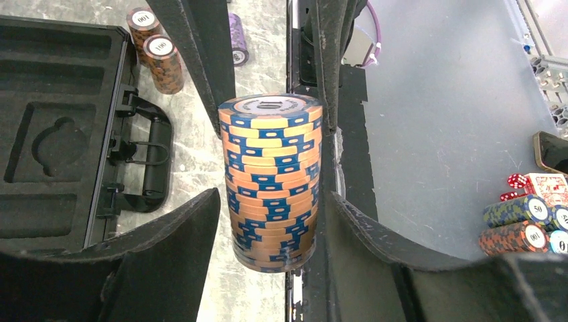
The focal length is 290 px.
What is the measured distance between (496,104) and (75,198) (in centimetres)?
66.0

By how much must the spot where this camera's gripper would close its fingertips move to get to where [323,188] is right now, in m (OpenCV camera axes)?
(0.061, 0.018, 0.242)

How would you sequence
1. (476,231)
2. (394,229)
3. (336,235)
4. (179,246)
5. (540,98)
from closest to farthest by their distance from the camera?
1. (179,246)
2. (336,235)
3. (394,229)
4. (476,231)
5. (540,98)

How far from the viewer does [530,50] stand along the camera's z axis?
1.976ft

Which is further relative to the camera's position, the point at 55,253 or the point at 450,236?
the point at 450,236

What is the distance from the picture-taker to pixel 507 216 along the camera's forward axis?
1.277ft

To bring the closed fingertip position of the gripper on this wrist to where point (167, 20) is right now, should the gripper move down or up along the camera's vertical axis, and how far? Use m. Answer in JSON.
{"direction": "up", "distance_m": 0.064}

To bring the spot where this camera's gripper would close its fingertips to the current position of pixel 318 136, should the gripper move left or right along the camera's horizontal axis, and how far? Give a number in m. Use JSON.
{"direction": "right", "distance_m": 0.019}

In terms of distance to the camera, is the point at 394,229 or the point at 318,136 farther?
the point at 394,229

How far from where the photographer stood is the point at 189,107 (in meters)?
0.40

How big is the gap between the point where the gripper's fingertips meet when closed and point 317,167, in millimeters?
44

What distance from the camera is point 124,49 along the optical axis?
355 millimetres

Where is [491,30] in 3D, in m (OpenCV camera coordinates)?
(0.444, -0.282, 0.609)

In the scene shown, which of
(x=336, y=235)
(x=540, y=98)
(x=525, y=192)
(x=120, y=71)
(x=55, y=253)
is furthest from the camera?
(x=540, y=98)

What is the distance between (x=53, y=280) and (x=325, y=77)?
0.301 ft

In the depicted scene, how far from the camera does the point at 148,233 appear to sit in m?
0.09

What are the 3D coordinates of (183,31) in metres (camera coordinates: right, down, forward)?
(-0.033, -0.044, 0.096)

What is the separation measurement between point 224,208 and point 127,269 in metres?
0.30

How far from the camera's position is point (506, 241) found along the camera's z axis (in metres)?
0.37

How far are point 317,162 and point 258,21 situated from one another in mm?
450

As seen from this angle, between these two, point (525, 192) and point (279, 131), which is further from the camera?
point (525, 192)

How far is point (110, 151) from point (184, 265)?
261 mm

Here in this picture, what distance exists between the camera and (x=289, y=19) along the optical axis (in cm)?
50.6

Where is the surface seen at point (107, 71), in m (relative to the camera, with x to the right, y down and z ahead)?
(-0.208, -0.108, 0.338)

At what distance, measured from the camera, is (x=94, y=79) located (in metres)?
0.35

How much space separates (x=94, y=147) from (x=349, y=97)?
35.2 cm

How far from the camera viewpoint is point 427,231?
39.8 cm
